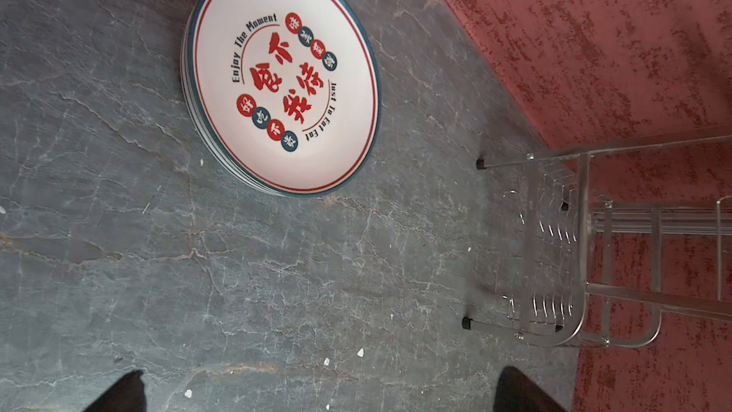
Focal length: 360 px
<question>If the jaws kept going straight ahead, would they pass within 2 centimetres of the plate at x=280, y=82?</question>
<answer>nope</answer>
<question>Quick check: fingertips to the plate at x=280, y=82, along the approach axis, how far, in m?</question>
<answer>Approx. 0.271 metres.</answer>
